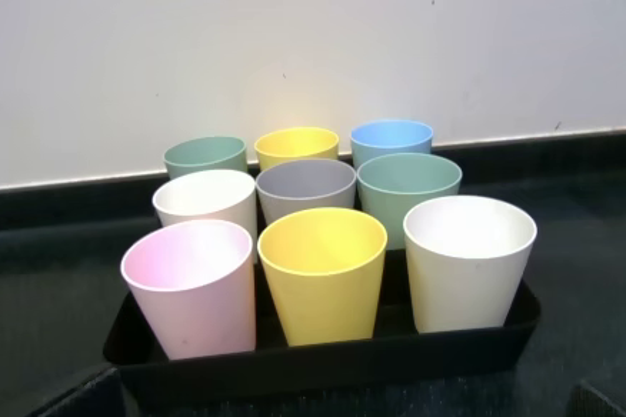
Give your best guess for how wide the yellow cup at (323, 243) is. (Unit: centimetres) Roughly 6.2 centimetres
